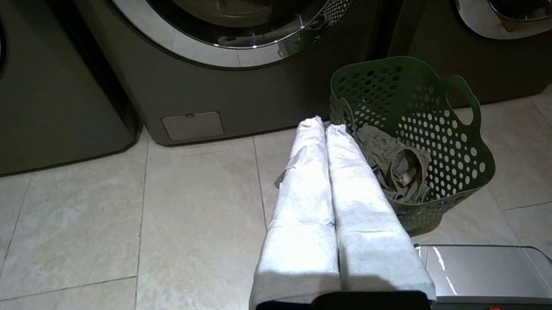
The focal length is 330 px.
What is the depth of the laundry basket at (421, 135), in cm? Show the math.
True size ≈ 40.2 cm
Endpoints: (370, 61), (465, 199)
Size in the image = √((465 - 370)² + (199 - 61)²) = 168 px
Distance from the camera = focal length × true size / size in the image = 330 × 40.2 / 168 = 79.0 cm
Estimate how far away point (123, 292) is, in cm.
78.6
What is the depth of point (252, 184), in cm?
96.9
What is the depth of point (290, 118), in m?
1.043
